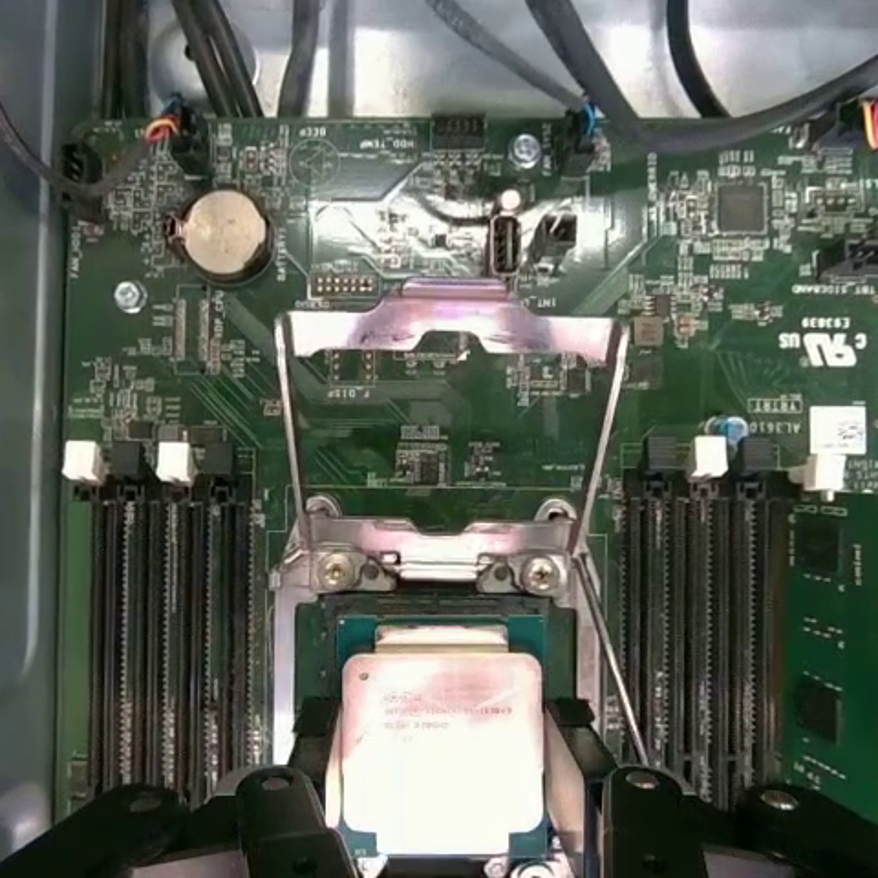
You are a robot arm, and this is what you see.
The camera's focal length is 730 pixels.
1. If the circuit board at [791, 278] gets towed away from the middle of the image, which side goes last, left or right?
left
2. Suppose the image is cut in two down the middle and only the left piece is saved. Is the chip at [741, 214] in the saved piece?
no
